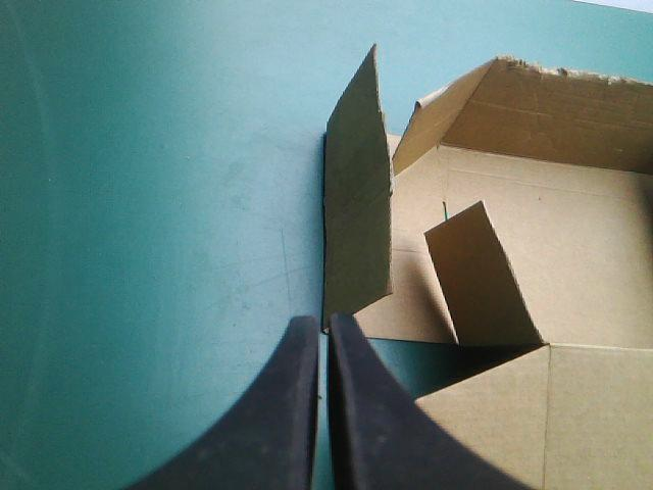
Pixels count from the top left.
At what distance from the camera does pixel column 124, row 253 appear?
34.2 centimetres
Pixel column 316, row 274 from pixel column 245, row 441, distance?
29.8 centimetres
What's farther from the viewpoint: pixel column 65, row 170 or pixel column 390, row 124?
pixel column 390, row 124
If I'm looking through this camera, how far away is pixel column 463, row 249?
32.8 centimetres
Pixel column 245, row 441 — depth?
6.9 centimetres
